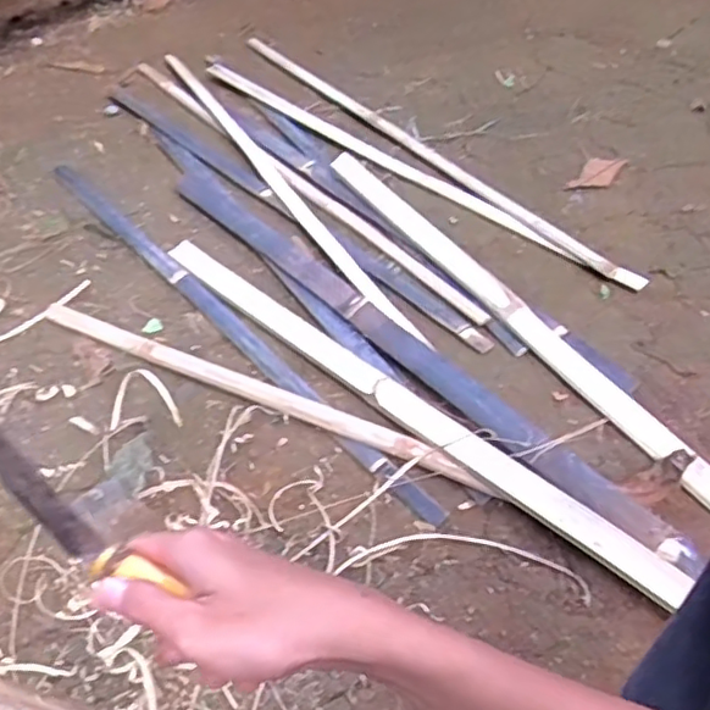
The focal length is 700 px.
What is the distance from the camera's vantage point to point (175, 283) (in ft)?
3.46

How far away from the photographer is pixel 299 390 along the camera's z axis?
953 mm

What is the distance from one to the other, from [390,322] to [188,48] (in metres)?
0.84

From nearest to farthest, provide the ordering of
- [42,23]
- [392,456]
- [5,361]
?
[392,456] → [5,361] → [42,23]

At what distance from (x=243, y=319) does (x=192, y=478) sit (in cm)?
25.2

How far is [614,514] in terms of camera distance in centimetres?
81.5

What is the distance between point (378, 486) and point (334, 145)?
0.66 metres

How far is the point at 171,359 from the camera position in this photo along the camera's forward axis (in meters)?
0.97

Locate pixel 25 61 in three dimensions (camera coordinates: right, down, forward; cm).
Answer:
(-66.1, -58.8, 140.6)

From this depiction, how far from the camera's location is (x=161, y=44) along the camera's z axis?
1443 mm

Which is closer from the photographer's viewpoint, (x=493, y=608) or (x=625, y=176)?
(x=493, y=608)

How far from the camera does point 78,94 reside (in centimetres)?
135.3

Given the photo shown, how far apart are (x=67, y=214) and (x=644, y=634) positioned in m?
1.03

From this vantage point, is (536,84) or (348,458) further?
(536,84)

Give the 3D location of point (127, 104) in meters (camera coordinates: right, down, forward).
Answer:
(-0.425, -0.469, 1.312)

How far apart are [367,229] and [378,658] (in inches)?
34.72

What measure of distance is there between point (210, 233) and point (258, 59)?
50.9 centimetres

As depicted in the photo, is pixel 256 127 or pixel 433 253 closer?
pixel 433 253

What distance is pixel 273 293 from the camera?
1.05 meters

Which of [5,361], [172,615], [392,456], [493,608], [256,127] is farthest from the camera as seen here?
[256,127]

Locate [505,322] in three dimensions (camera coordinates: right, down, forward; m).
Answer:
(0.217, -0.046, 1.009)

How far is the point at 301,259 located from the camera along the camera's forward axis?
1.05 meters

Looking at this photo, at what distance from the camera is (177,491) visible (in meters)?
0.87
